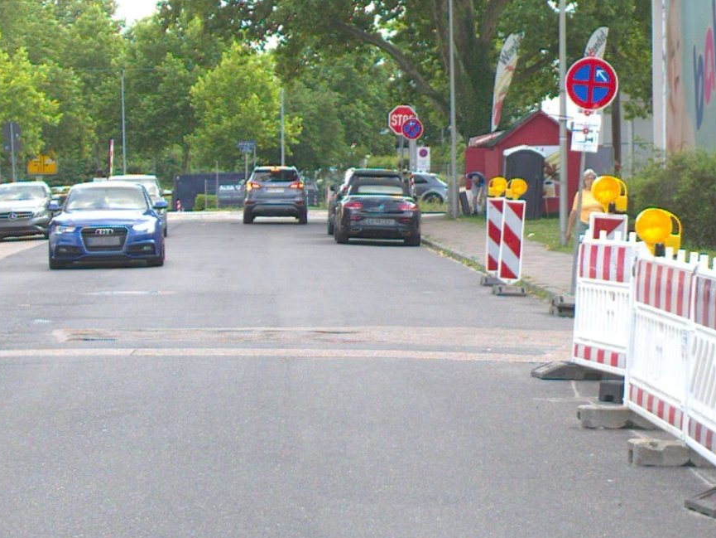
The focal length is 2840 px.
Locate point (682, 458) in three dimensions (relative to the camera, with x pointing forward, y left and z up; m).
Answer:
(15.16, -1.73, -1.00)

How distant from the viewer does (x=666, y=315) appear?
17.2 meters

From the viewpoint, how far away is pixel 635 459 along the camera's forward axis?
623 inches

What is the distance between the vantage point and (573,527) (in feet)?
41.6

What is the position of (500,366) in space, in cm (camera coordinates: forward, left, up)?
(2314, -116, -79)

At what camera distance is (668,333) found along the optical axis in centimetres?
1691

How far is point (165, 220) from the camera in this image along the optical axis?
4618cm

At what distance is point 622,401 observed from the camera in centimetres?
1958

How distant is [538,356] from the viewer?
2496 cm

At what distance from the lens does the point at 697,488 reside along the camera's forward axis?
47.7 ft

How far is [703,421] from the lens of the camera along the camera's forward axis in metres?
15.5
